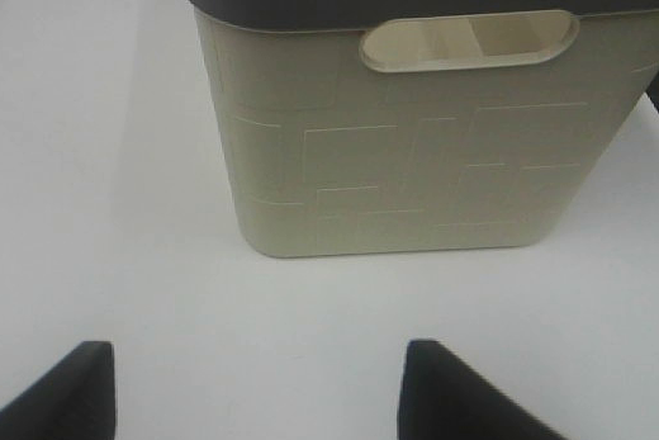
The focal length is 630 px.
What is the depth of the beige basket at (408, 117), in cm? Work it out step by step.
Physical size ~ 20.4 cm
Opposite edges: (212, 98), (638, 98)
Size in pixels = 638 - 212 = 426 px
Distance from the camera = focal length * physical size / size in pixels = 630 * 20.4 / 426 = 30.2 cm
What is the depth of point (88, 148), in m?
0.49
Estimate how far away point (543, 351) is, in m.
0.37
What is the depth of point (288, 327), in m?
0.39
